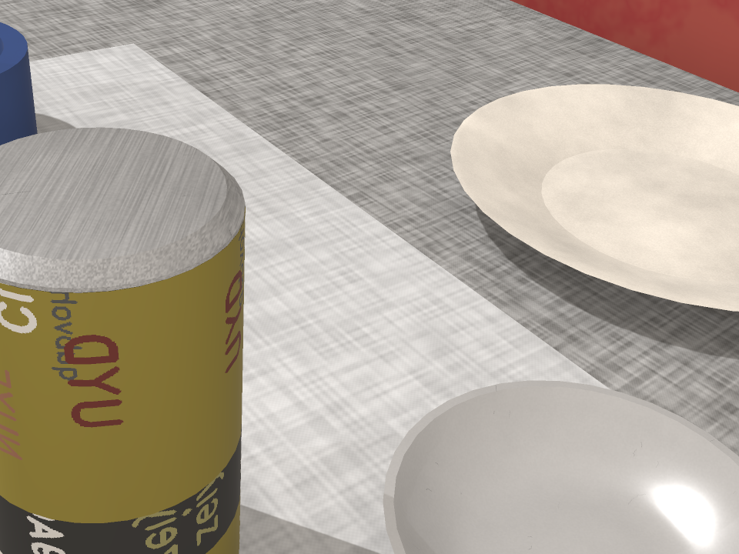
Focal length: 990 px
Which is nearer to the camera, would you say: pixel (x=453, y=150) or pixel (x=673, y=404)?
pixel (x=673, y=404)
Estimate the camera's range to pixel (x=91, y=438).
around 21.1 cm
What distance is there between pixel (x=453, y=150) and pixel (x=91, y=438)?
around 29.5 cm
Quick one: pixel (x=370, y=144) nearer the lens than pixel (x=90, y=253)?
nope
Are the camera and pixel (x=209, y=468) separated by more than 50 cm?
nope
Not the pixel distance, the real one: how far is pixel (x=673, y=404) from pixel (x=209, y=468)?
around 19.5 cm
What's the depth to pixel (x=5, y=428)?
around 21.4 cm
